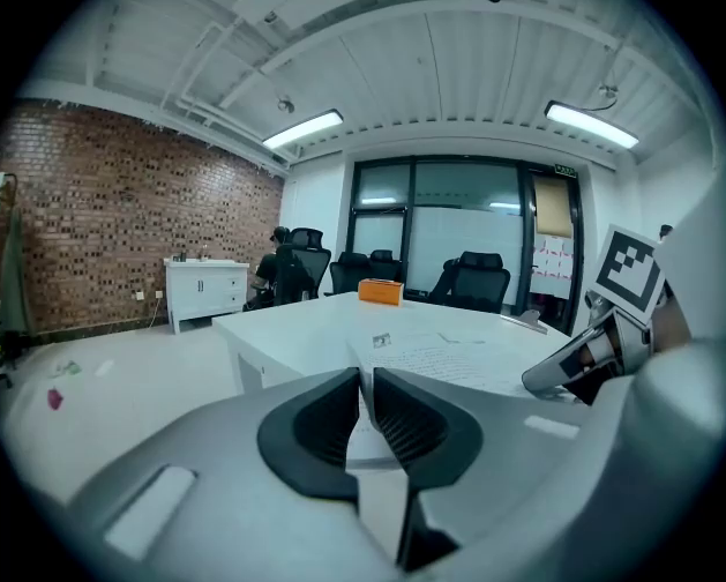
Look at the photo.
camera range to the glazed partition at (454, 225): 2067 mm.
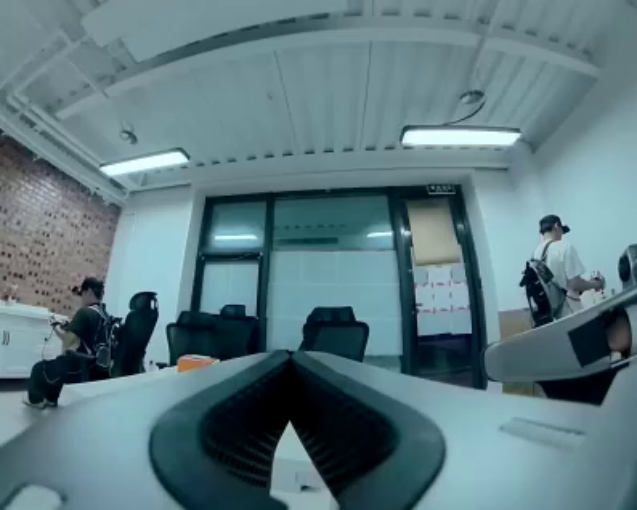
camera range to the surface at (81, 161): 1991 mm.
